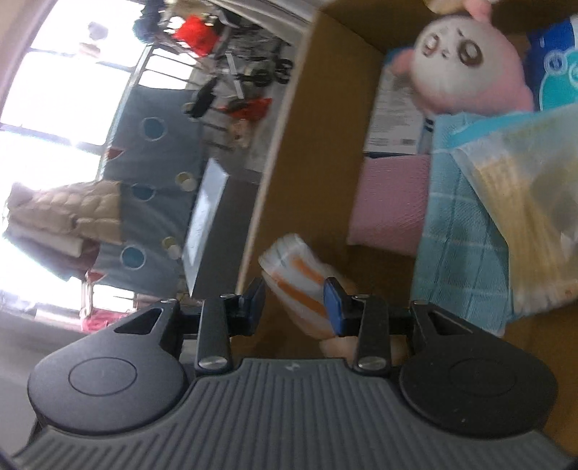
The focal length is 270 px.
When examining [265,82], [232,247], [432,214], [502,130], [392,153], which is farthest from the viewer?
[265,82]

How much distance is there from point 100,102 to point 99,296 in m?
2.136

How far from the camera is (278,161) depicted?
0.767ft

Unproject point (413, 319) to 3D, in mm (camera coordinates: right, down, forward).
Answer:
(40, 30, 79)

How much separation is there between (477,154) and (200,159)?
8.107ft

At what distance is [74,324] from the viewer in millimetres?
2279

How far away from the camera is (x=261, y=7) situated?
109.0cm

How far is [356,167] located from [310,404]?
256mm

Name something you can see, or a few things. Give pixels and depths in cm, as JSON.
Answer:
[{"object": "pink folded cloth", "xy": [390, 202], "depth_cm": 24.7}, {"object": "yellowish plastic bag", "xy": [523, 202], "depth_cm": 12.1}, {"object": "light blue checked cloth", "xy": [459, 246], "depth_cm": 17.0}, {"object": "pink-and-white plush toy", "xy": [466, 65], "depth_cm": 14.1}]

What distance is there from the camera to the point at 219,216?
114.3 cm

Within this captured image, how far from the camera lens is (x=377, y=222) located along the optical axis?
258 millimetres

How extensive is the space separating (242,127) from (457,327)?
2.270 m

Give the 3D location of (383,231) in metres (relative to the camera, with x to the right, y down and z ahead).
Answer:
(0.087, 0.003, 0.250)

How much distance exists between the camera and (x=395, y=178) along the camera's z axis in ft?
0.808

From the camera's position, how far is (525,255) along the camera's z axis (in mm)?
128

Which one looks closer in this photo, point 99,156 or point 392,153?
point 392,153

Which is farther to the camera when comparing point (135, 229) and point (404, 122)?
point (135, 229)

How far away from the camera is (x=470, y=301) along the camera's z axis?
0.165 m
